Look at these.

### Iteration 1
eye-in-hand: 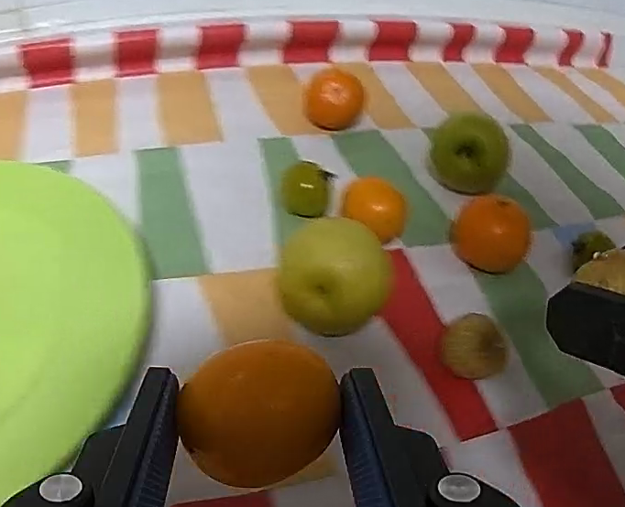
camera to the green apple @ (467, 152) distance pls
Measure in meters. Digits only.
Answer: 0.316
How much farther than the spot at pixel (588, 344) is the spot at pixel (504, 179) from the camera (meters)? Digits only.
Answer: 0.221
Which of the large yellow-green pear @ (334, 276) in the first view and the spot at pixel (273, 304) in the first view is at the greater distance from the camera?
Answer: spot at pixel (273, 304) in the first view
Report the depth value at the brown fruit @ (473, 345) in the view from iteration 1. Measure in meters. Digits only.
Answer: 0.223

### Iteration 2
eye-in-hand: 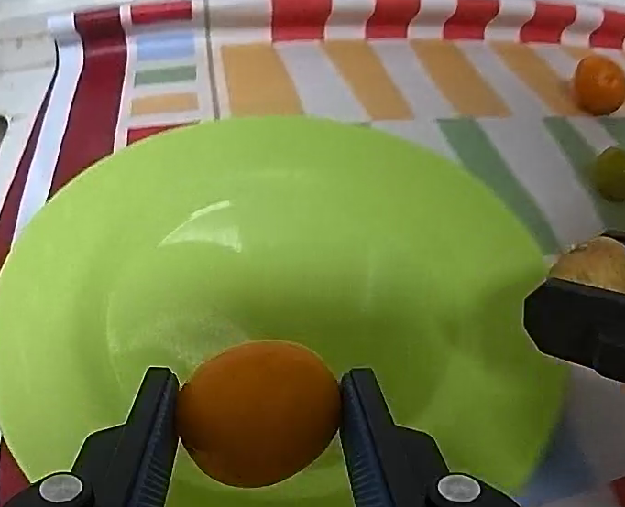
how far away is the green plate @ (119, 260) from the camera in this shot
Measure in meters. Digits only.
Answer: 0.224
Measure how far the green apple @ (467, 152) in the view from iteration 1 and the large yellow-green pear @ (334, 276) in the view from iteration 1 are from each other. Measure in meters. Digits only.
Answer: 0.142
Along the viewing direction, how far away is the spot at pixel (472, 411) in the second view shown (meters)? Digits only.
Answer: 0.183

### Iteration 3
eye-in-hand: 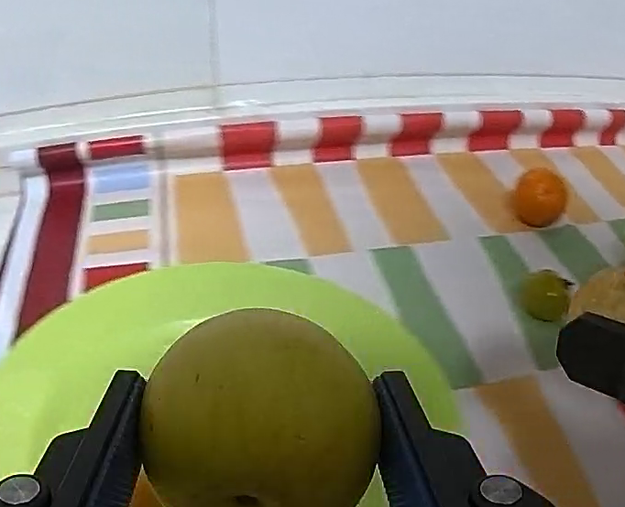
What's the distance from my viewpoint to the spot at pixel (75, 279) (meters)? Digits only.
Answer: 0.322

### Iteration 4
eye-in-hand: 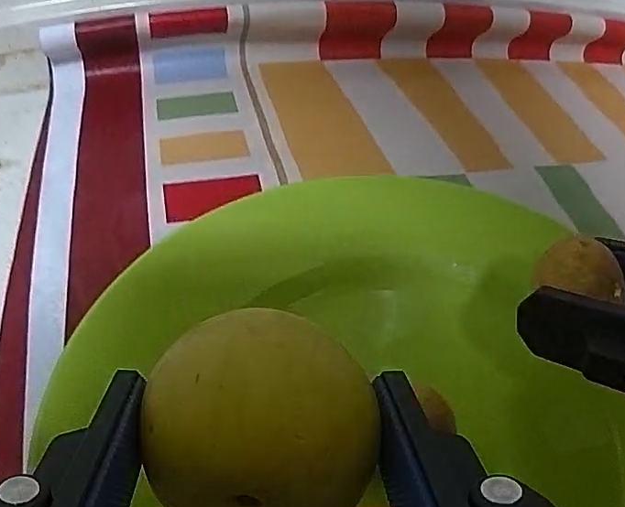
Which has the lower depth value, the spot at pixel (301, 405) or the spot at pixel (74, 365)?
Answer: spot at pixel (301, 405)

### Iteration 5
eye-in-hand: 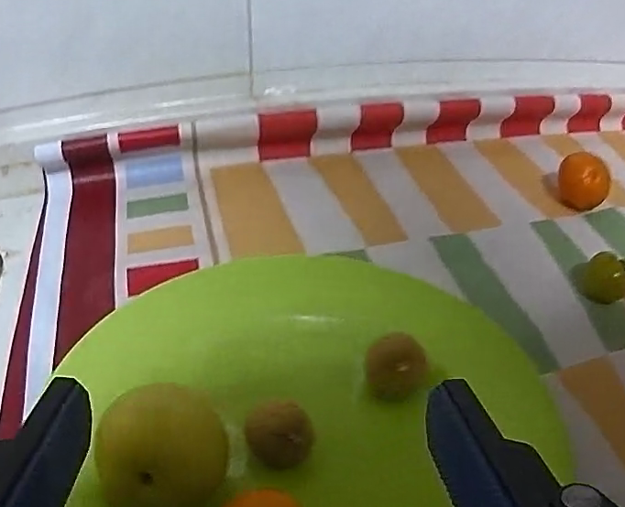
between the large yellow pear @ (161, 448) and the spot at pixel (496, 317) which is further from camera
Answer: spot at pixel (496, 317)
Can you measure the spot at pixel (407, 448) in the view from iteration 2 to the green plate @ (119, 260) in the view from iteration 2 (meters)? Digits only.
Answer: 0.166
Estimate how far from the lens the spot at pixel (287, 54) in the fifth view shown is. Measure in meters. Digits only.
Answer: 0.381
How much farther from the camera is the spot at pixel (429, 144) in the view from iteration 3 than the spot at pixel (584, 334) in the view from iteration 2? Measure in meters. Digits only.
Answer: 0.333
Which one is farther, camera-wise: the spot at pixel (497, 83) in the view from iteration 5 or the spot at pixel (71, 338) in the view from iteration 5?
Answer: spot at pixel (497, 83) in the view from iteration 5
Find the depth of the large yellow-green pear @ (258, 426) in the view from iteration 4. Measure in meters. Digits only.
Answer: 0.094
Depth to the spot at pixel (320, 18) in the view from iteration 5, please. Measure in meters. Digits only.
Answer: 0.371
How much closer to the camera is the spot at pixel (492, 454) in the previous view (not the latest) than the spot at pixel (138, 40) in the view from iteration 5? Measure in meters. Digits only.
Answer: 0.184
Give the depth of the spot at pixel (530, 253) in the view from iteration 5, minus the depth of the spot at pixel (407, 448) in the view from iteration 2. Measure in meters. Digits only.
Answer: 0.241
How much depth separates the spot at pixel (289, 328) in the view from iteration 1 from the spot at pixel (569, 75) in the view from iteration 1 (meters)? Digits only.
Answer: 0.264
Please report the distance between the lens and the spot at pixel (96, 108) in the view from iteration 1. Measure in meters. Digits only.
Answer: 0.369
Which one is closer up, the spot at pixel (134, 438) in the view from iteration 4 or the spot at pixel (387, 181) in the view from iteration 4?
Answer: spot at pixel (134, 438) in the view from iteration 4
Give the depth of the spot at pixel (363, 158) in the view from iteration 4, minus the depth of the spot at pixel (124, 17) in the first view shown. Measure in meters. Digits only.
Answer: -0.134
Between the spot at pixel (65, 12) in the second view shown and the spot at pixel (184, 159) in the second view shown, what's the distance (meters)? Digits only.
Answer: 0.175
